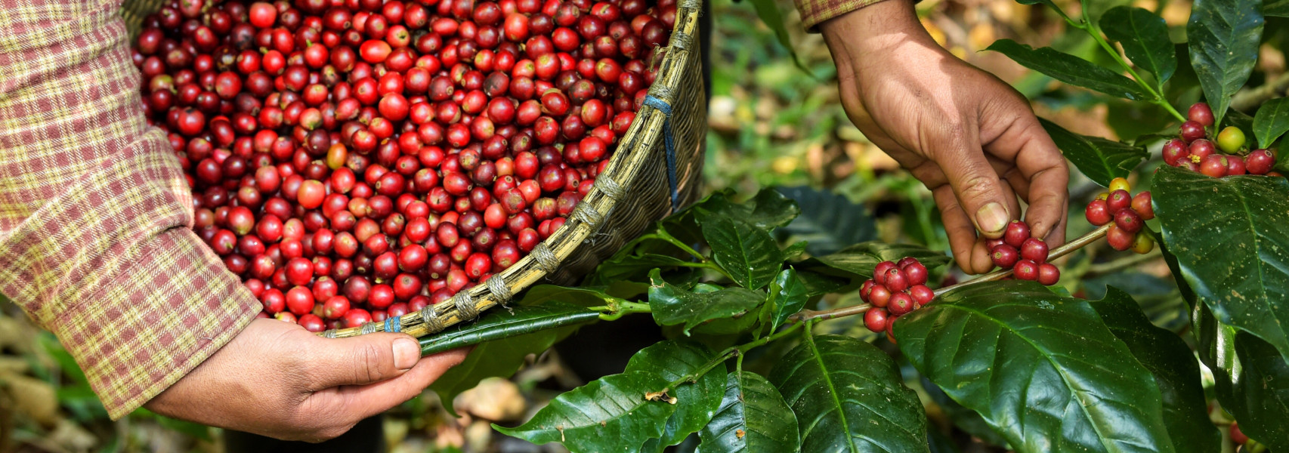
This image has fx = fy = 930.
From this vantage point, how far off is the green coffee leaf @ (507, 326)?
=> Roughly 536 mm.
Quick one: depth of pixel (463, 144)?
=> That's 668 mm.
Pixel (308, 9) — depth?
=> Close to 720 mm.
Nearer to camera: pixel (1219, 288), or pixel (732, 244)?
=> pixel (1219, 288)
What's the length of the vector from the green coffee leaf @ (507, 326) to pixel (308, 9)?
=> About 343 mm.
